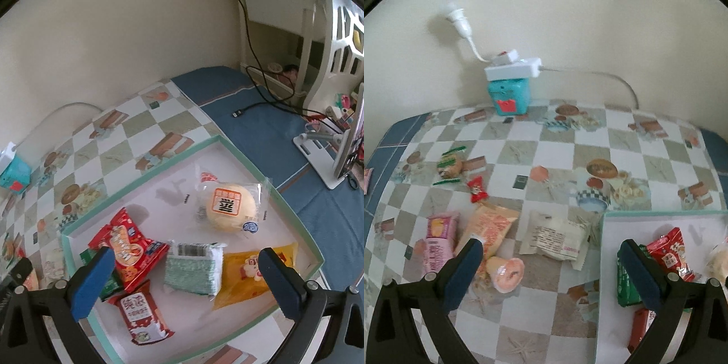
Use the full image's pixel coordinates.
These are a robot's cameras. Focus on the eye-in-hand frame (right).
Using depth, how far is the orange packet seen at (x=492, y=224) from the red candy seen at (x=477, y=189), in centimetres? Looks like 8.4 centimetres.
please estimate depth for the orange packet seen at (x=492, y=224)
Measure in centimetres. Close to 19.5 centimetres.
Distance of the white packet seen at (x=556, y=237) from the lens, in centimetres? Roughly 20.4 centimetres.
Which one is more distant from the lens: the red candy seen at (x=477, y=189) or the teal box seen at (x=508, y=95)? The teal box, I'd say.
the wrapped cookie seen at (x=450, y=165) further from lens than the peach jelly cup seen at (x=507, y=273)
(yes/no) yes
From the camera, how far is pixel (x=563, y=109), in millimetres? Approximately 372 millimetres.
